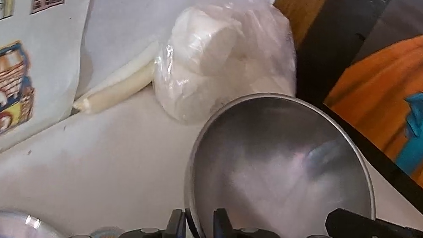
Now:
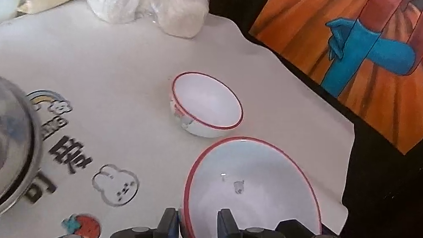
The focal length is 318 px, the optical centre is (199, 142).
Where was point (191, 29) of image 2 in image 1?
hidden
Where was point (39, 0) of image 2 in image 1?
[99, 96]
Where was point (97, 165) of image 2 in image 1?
out of view
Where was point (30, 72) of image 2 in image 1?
[92, 201]
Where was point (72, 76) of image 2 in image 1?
[142, 207]
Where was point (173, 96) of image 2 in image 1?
out of view
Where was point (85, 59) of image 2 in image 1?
[156, 180]
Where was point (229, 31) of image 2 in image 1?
hidden
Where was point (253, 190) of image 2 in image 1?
out of view
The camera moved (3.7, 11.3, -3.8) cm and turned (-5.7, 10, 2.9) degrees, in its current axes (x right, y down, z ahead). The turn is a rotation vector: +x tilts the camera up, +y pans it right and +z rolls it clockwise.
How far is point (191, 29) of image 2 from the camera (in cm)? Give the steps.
Match in image 1: hidden, so can't triangulate
Depth ~ 47.8 cm
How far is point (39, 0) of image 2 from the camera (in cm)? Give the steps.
Match in image 1: (99, 96)
Lens distortion: too large to triangulate
Depth ~ 36.4 cm
